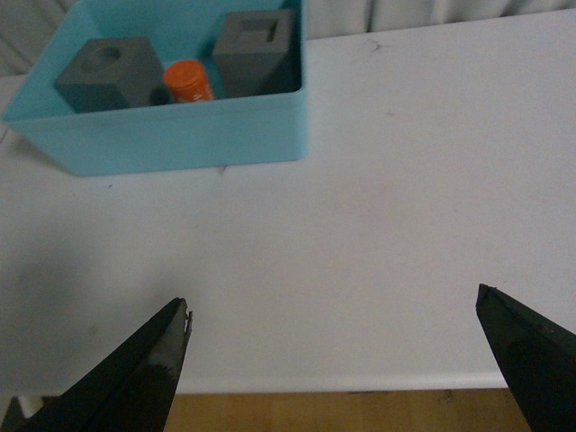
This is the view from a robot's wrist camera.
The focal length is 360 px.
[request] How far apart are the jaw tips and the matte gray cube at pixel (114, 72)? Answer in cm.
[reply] around 41.4cm
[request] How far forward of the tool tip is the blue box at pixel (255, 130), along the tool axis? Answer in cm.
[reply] around 28.8cm
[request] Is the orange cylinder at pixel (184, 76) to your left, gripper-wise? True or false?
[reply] true
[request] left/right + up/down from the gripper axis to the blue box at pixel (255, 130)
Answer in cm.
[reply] 4.3cm left, 3.4cm down
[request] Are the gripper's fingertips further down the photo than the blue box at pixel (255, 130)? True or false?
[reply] true
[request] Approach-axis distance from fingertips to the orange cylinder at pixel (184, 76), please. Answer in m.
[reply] around 0.340m
